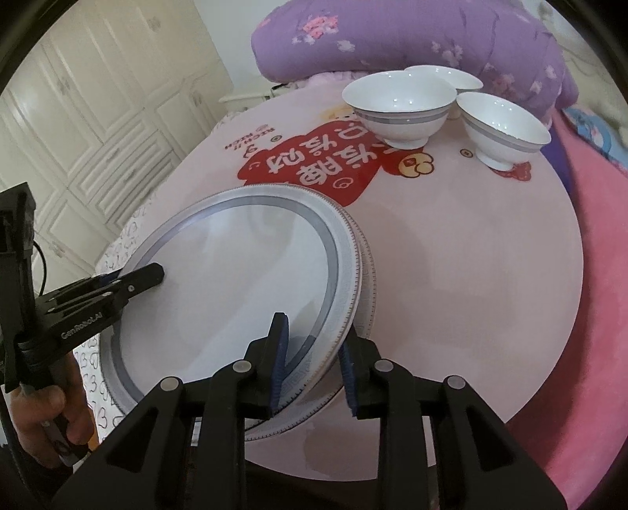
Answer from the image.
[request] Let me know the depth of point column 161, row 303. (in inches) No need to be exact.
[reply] Approximately 7 in.
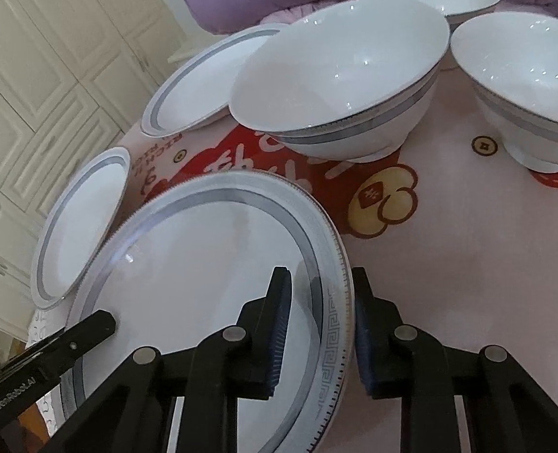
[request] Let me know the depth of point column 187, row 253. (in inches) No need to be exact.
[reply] Approximately 7 in.
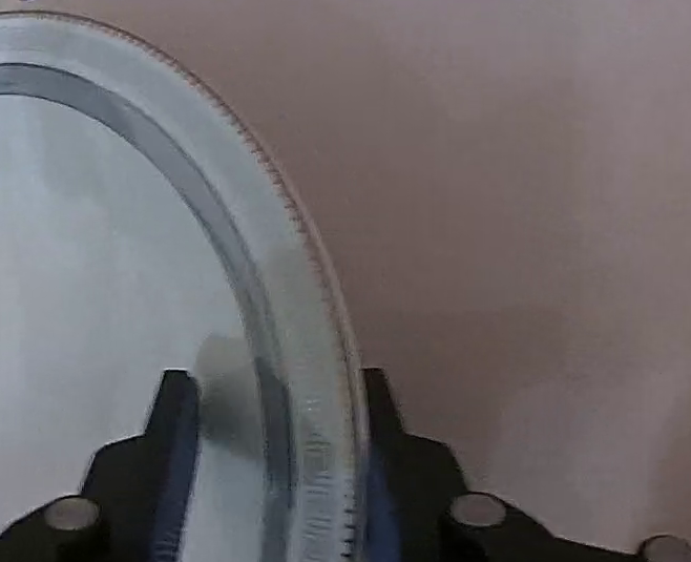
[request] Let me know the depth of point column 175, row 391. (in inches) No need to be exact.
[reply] Approximately 4 in.
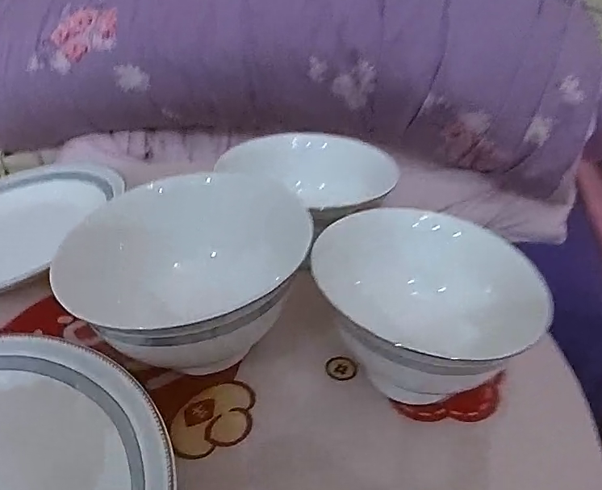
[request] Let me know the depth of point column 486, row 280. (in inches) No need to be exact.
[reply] Approximately 10 in.
